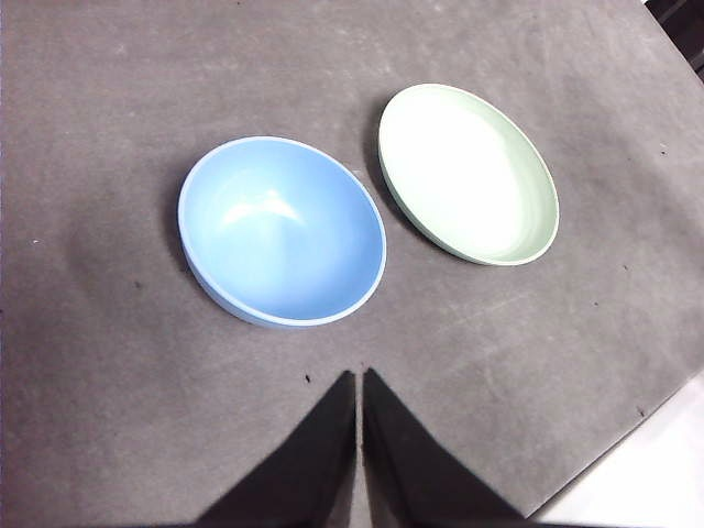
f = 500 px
### Is my end effector aligned on the blue bowl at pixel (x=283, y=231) inside 50 millimetres? Format: JSON
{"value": false}

### Is my end effector aligned on the green plate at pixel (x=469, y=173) inside 50 millimetres? Format: JSON
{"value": false}

### how far do the fingers have to go forward to get to the blue bowl
(in millimeters) Roughly is fine. Format: JSON
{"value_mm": 248}

